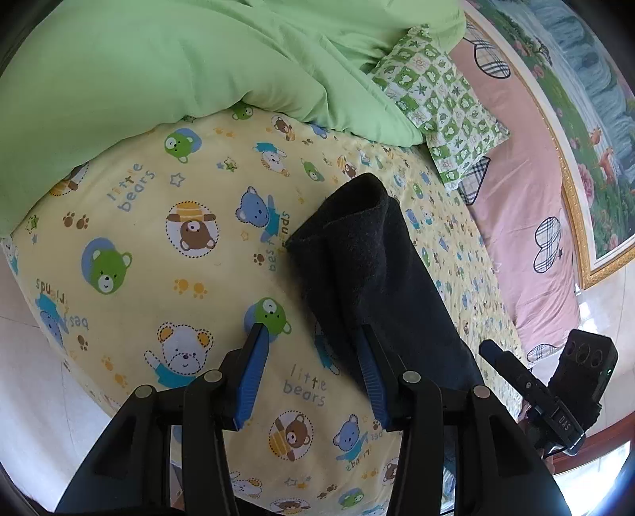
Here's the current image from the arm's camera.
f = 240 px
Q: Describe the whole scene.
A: Black gripper jaws reach over a yellow sheet printed with cartoon bears, where a dark cloth lies. A plain green quilt, a green checked pillow and a pink heart-print cover are around it. A gold-framed picture of a waterfall is at the upper right, and pale tiled flooring shows at the edges.
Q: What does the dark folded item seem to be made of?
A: It seems to be made of soft black fabric.
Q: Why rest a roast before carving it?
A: Resting lets the juices settle so that less is lost when the meat is cut.
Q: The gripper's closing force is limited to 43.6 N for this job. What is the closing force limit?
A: The closing force limit is 43.6 N.
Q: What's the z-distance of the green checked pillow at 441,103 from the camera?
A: 36.3 centimeters
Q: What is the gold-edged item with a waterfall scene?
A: It appears to be a framed picture.
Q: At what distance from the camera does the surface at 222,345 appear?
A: 11.1 centimeters
